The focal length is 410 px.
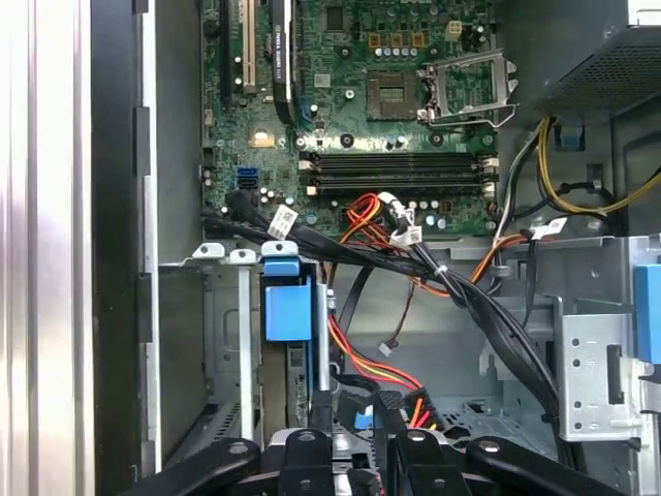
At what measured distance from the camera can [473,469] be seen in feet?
0.35

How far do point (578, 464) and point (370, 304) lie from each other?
0.603ft

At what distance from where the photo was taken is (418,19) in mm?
345

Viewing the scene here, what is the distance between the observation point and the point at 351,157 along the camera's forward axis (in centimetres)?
33.4

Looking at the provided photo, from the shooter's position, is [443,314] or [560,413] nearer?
[560,413]

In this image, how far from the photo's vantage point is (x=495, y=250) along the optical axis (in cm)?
32.0

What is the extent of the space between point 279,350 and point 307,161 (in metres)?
0.17

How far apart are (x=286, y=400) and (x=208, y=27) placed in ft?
0.99

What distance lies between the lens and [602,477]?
217mm

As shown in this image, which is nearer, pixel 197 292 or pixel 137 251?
pixel 137 251

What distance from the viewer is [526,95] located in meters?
0.30

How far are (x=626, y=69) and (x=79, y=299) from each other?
441 millimetres

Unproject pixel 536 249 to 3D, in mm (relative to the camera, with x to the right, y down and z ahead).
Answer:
(138, -2, 270)

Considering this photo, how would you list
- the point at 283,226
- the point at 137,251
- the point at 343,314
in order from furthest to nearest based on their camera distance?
the point at 343,314
the point at 283,226
the point at 137,251

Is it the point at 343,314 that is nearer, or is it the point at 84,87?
the point at 343,314

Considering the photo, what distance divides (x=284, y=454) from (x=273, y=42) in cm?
25.6

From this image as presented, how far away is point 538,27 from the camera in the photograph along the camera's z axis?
0.28 m

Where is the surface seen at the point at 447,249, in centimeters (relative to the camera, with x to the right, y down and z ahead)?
(10.2, -0.3, 35.0)

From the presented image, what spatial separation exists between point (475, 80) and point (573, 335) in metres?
0.24

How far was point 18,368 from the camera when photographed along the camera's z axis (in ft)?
1.15

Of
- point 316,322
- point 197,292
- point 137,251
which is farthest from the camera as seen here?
point 197,292

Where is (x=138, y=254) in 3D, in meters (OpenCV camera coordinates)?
(-0.085, 0.001, 0.184)

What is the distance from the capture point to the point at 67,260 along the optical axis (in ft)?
1.16
